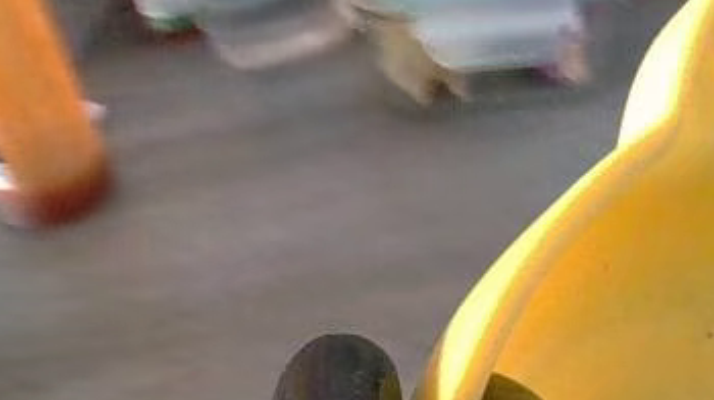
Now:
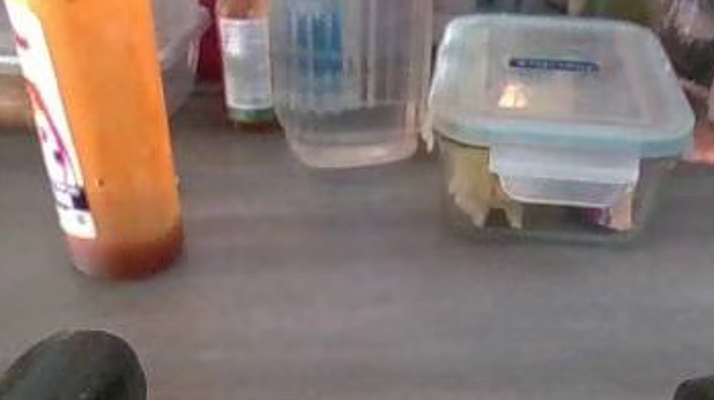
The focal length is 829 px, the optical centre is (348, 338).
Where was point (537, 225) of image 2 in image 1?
[484, 89]
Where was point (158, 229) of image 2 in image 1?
[75, 167]
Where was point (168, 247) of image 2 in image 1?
[91, 184]
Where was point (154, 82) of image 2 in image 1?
[29, 7]
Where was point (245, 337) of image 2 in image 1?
[187, 266]
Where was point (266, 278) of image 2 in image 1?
[203, 198]
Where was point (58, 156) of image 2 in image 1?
out of view
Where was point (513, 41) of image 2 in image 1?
out of view
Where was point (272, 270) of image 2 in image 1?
[208, 188]
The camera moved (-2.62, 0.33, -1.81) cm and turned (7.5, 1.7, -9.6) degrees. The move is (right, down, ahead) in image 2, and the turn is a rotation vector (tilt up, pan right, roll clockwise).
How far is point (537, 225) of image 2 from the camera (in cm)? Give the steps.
Match in image 1: (484, 89)
Lens distortion: small
With the camera's turn undone = (484, 89) rotated by (-7.5, -1.7, 9.6) degrees = (485, 227)
Disparity in x = 485 − 537 = -52 px
Pixels from centre = 485 − 348 = 137 px
Depth = (focal length × move right − pixels from centre × move ahead) / disparity = (829 × (-2.62) − 137 × (-1.81)) / (-52) = (-2171.98 − (-247.97)) / (-52) = -1924.01 / (-52) = 37.0 cm
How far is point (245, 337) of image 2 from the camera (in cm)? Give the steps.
Match in image 1: (187, 266)
Lens distortion: small
With the camera's turn undone = (187, 266) rotated by (-7.5, -1.7, 9.6) degrees = (167, 346)
Disparity in x = 167 − 245 = -78 px
Pixels from centre = 167 − 348 = -181 px
Depth = (focal length × move right − pixels from centre × move ahead) / disparity = (829 × (-2.62) − (-181) × (-1.81)) / (-78) = (-2171.98 − 327.61) / (-78) = -2499.59 / (-78) = 32.0 cm
